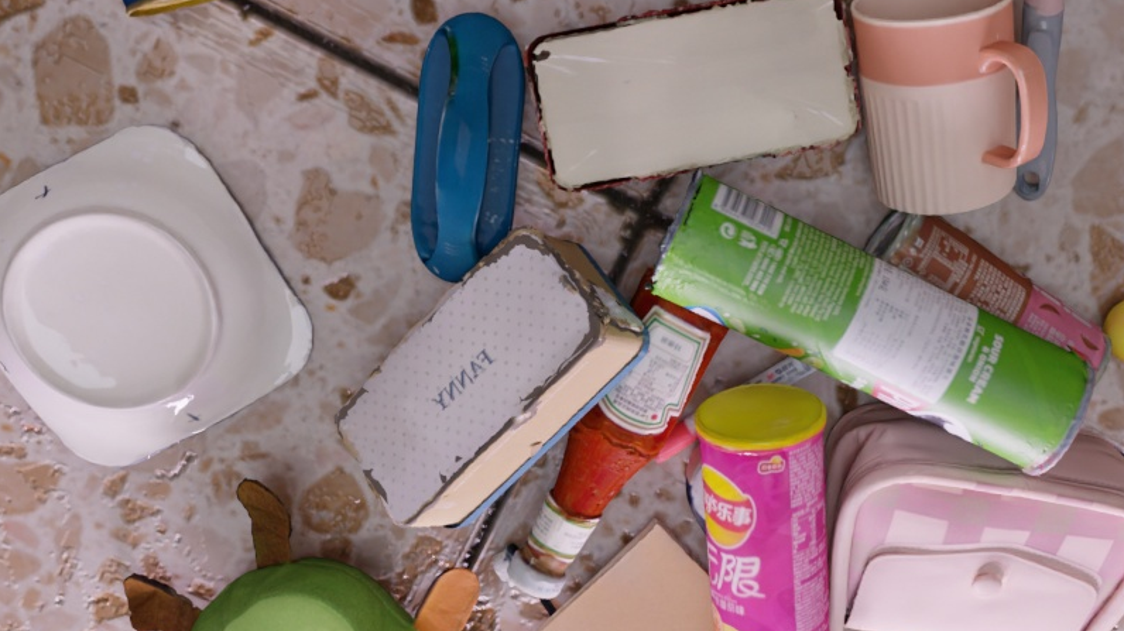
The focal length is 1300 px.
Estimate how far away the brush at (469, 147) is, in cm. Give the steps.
Edges: (479, 12), (455, 282)
Actual span across the view ≈ 14.3 cm
Apparent span = sqrt((479 - 455)^2 + (282 - 12)^2) = 271 px
Distance = focal length * actual span / apparent span = 1300 * 14.3 / 271 = 68.6 cm
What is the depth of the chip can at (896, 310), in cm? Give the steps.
Edges: (669, 230), (1079, 427)
Actual span across the view ≈ 24.0 cm
Apparent span = sqrt((1079 - 669)^2 + (427 - 230)^2) = 455 px
Distance = focal length * actual span / apparent span = 1300 * 24.0 / 455 = 68.6 cm
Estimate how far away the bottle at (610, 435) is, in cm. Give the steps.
Edges: (682, 308), (534, 597)
Actual span across the view ≈ 18.7 cm
Apparent span = sqrt((682 - 534)^2 + (597 - 308)^2) = 325 px
Distance = focal length * actual span / apparent span = 1300 * 18.7 / 325 = 74.8 cm
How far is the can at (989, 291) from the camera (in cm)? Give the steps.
Edges: (881, 221), (1109, 347)
Actual span across the view ≈ 15.0 cm
Apparent span = sqrt((1109 - 881)^2 + (347 - 221)^2) = 260 px
Distance = focal length * actual span / apparent span = 1300 * 15.0 / 260 = 75.0 cm
